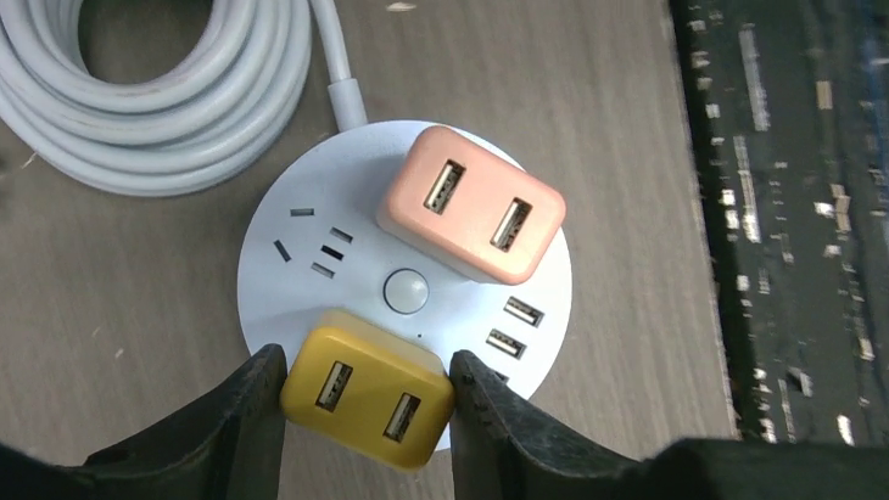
distance camera to the yellow plug at <367, 394>:
13 cm
the round white socket at <324, 262> left-right relation to gripper:
left
